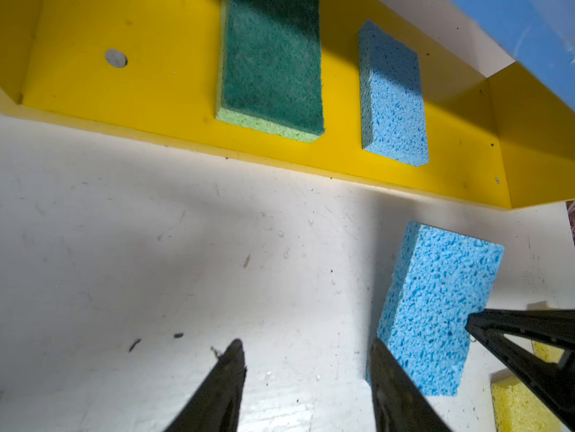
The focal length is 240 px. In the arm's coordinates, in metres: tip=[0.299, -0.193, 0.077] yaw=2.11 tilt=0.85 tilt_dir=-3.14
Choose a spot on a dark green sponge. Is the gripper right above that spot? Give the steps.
Dark green sponge: at (271, 67)
Going straight down, the gripper lands at: (246, 322)
Gap right in the picture ≈ -0.002 m
Gap up in the picture ≈ 0.148 m
Picture right, in the arm's axes = (cos(yaw), sin(yaw)) = (cos(2.11), sin(2.11)) = (-0.513, 0.858)
Picture up, in the arm's axes = (-sin(yaw), cos(yaw)) = (-0.858, -0.513)
Move = gap right × picture right + gap up × picture up = -0.002 × (-0.513, 0.858) + 0.148 × (-0.858, -0.513) = (-0.126, -0.078) m
Target = tip + move = (0.299, -0.193) + (-0.126, -0.078) = (0.173, -0.271) m
Distance to move = √((-0.126)² + (-0.078)²) = 0.148 m
Lined up (within 0.02 m)? 0.148 ≥ 0.02, so no
